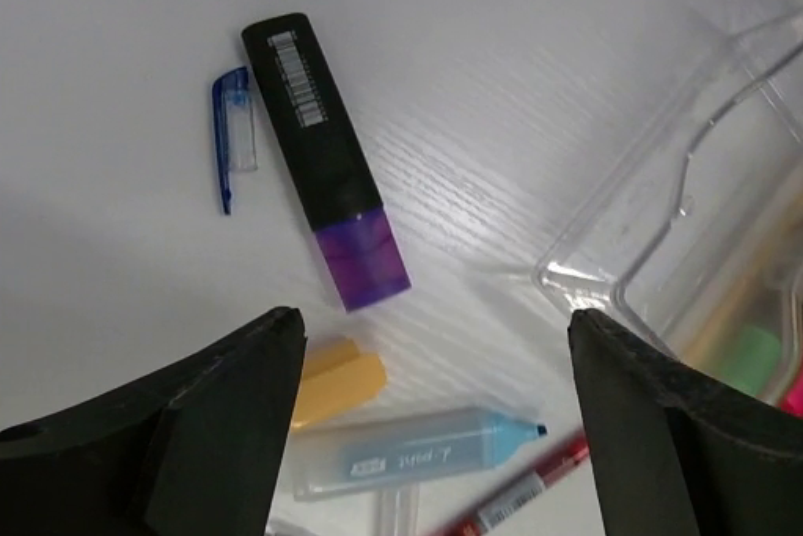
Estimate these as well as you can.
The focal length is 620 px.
Laterally, the purple marker at x=324, y=157 lies away from the gripper tips by 1.6 in left.
The side of the gripper that the blue pen cap at x=230, y=135 is on is the left.
From the end effector fingertips to the light-blue highlighter at x=417, y=451 it is 4.0 in.
Measured left/right from the fingertips, the red pen at x=505, y=502 sits 1.0 in right.
To be level with the purple marker at x=324, y=157, the gripper must still advance 3.0 in.
